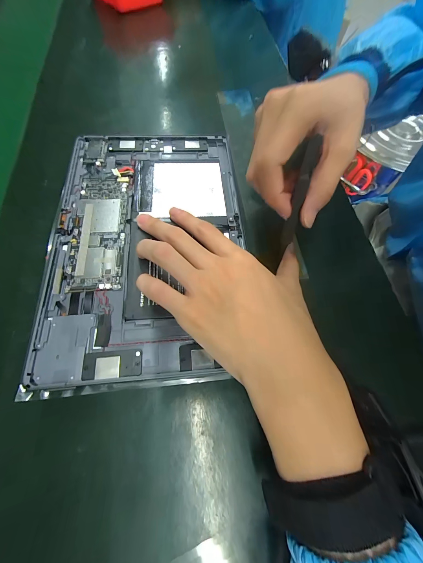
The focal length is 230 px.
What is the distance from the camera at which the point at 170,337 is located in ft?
0.567

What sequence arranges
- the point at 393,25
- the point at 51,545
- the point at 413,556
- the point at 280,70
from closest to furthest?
the point at 413,556 < the point at 51,545 < the point at 393,25 < the point at 280,70

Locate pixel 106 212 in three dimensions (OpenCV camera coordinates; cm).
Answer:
(-9.9, -6.5, 21.4)

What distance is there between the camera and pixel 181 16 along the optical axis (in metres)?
0.487

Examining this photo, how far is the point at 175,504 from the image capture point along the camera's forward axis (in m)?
0.153

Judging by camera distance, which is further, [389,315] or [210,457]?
[389,315]

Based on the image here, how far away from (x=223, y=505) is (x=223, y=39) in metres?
0.809

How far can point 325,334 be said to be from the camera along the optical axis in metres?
0.272

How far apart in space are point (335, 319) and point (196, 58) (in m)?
0.665

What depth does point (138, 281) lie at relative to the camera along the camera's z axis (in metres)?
0.161

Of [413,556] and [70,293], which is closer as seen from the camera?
[413,556]

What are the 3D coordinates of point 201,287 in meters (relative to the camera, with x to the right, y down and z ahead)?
(-0.007, 0.004, 0.158)

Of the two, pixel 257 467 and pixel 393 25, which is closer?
pixel 257 467

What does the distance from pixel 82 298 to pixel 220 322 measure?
115mm

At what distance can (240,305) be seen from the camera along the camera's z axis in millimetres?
146

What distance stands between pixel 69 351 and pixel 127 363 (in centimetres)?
4.2

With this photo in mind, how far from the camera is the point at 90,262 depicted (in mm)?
193

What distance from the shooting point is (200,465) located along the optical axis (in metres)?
0.162

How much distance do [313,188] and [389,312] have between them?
0.180m

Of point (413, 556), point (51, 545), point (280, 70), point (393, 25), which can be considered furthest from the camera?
point (280, 70)

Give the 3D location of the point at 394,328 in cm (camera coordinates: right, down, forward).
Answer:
(19.7, 5.1, 24.6)

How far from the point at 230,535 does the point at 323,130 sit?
0.282 metres

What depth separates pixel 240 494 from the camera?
0.154 metres
